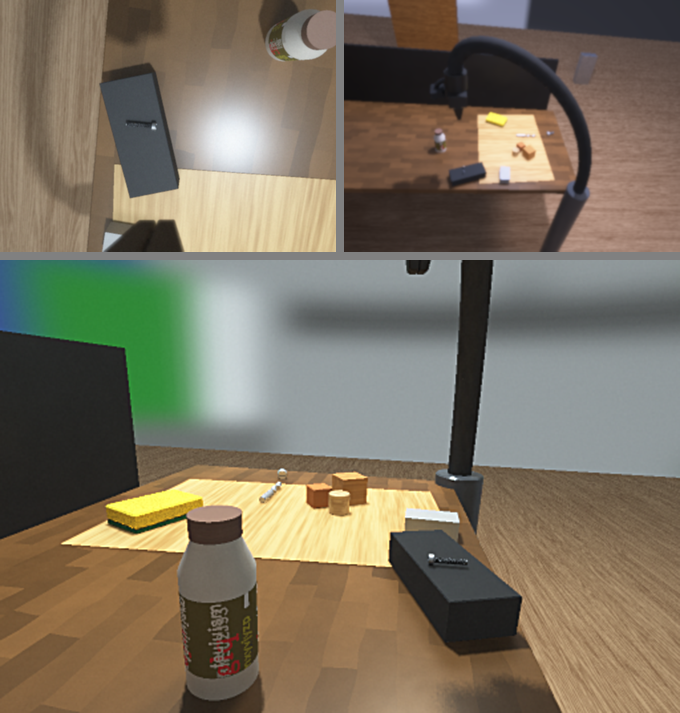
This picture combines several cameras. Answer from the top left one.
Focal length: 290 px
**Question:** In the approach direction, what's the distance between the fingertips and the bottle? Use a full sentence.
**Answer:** Along the tool axis, the bottle sits beyond the tool tip by 15.1 centimetres.

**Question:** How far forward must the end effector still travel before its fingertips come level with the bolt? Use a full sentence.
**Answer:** The axial distance from the jaws to the bolt is 21.4 centimetres.

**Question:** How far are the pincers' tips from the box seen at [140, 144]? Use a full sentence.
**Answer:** From the fingertips, the distance to the box seen at [140, 144] comes to 22.7 centimetres.

